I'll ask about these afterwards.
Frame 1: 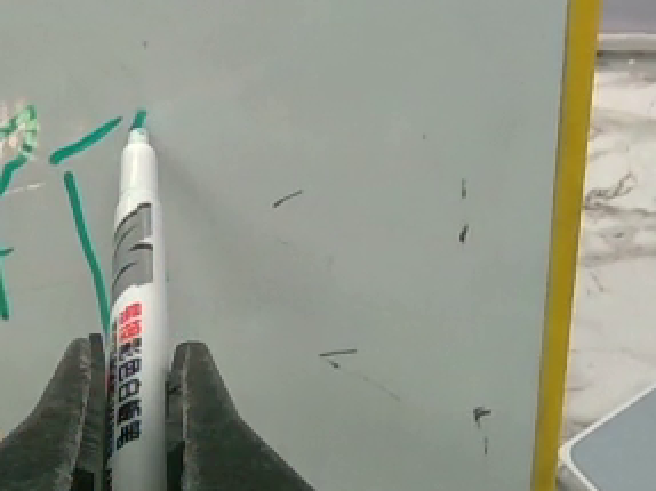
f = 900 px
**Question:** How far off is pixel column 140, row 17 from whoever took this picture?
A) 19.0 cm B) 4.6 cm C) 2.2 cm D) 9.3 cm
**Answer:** A

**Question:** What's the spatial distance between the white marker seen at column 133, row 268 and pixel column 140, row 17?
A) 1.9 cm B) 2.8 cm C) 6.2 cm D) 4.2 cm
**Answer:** C

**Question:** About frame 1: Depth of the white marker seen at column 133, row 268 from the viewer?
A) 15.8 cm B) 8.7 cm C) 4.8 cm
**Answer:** A

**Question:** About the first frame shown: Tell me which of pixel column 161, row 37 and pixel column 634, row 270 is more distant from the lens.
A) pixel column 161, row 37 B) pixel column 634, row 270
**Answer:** B

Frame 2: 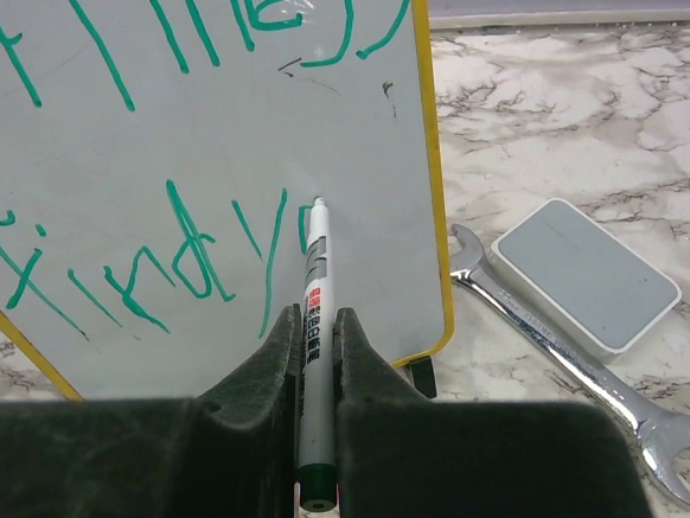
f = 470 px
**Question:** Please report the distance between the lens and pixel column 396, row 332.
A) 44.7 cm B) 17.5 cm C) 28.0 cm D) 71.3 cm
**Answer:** C

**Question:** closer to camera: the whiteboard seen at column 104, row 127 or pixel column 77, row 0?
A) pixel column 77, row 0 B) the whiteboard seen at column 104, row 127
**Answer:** A

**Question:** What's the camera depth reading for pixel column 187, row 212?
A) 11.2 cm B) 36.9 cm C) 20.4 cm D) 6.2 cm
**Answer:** C

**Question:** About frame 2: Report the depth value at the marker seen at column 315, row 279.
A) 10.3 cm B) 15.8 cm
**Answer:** B

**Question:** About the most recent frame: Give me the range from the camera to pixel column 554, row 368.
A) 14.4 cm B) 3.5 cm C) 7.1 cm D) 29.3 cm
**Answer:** D

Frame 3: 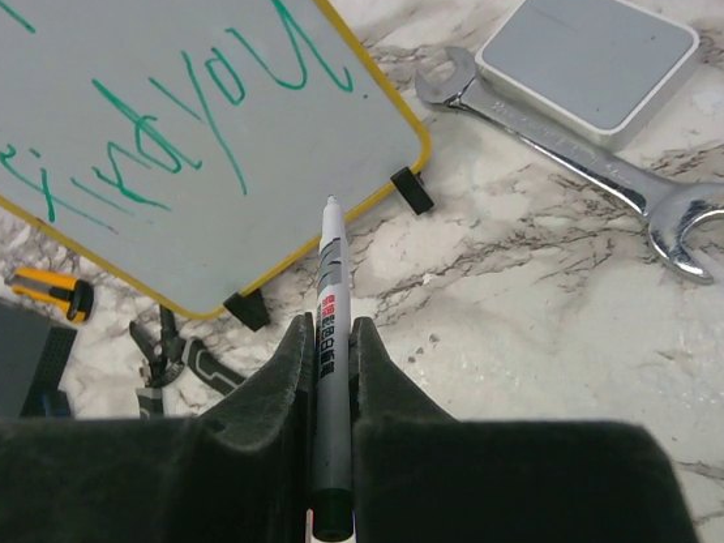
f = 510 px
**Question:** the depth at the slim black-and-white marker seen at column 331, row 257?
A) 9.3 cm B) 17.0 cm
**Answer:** B

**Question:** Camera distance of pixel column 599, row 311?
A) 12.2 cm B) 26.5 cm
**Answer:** B

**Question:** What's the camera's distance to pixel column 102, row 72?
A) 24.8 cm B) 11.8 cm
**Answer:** A

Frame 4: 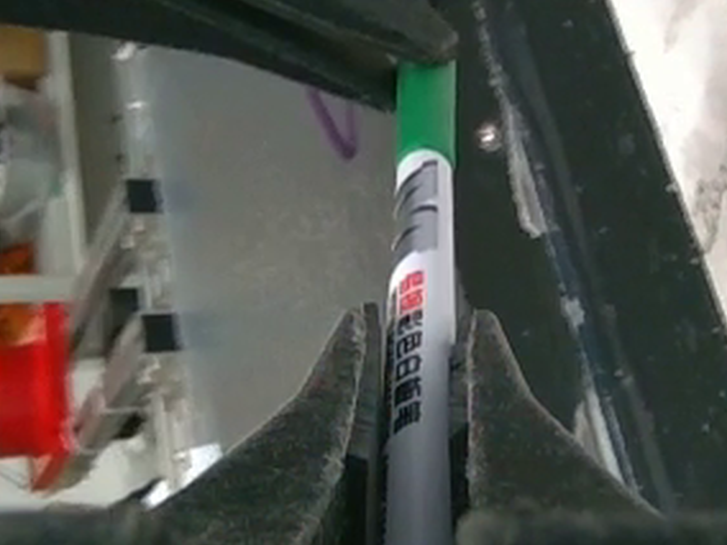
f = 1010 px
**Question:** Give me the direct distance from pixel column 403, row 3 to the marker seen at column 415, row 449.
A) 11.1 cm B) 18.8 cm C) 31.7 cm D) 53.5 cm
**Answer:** A

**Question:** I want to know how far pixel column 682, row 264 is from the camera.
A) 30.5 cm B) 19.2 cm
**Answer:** A

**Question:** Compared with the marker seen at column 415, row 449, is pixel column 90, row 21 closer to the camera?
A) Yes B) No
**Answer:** B

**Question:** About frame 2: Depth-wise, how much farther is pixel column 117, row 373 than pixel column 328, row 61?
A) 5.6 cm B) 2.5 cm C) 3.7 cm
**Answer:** A

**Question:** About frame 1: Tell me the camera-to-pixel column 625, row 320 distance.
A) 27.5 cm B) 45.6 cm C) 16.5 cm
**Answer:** B

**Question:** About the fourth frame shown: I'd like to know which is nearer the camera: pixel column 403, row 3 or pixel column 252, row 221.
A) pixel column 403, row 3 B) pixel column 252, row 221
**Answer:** A

